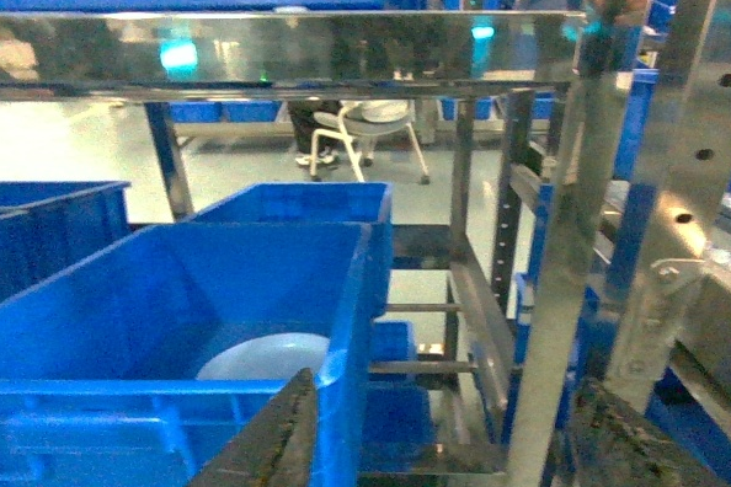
Does the blue tray seen at [108, 423] lie on the left-hand or right-hand side of the gripper?
Answer:
left
How far past the fingertips, in the pointing direction, is the blue tray seen at [108, 423]?
Answer:
approx. 0.147 m
Identify whether the end effector should move up or down in the wrist image to point at the blue tray seen at [108, 423].
Answer:
down
